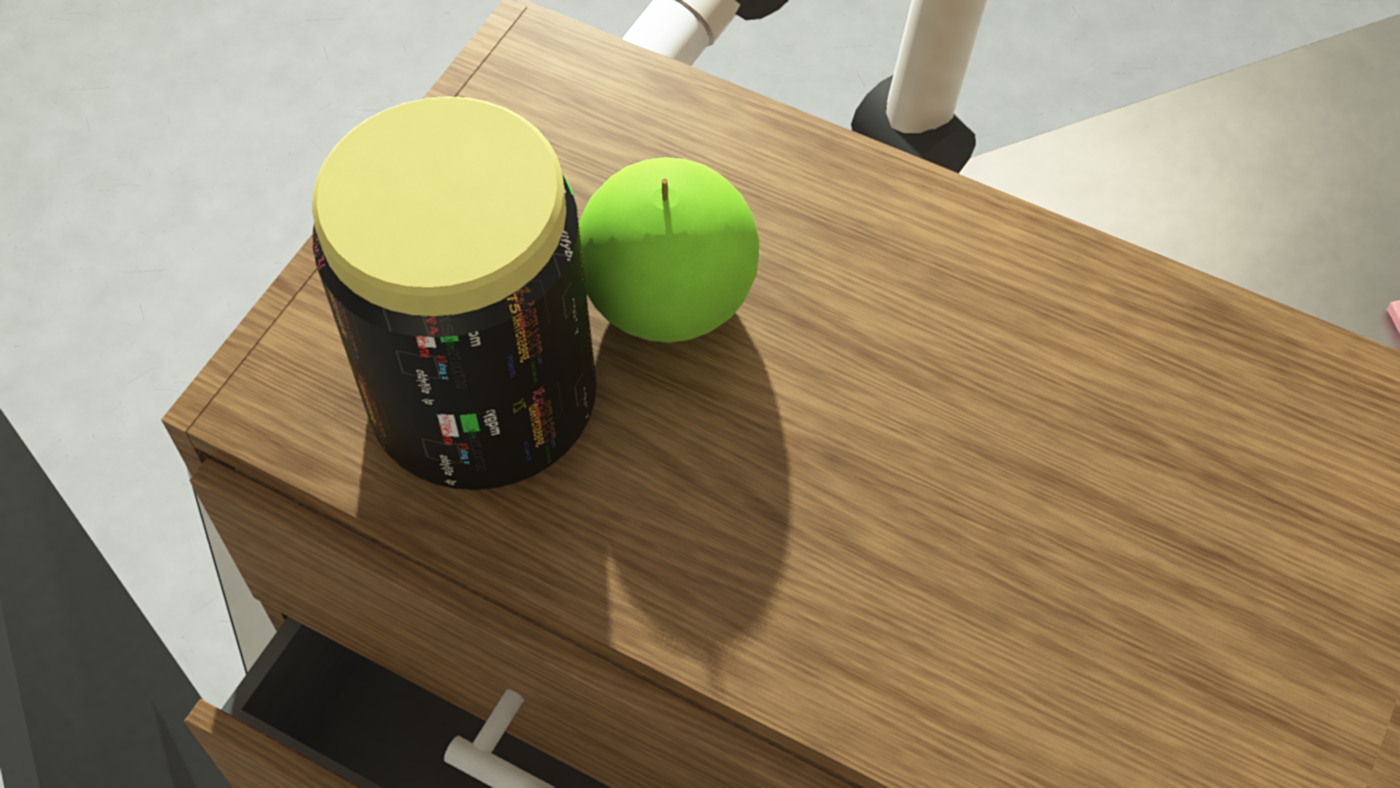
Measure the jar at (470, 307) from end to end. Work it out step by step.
Actual size ≈ 14.6 cm
Edge pixels: (401, 104), (529, 477)
Apparent size = √((529 − 401)² + (477 − 104)²) = 394 px
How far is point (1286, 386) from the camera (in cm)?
65.7
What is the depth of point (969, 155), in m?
1.381
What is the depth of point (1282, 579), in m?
0.614
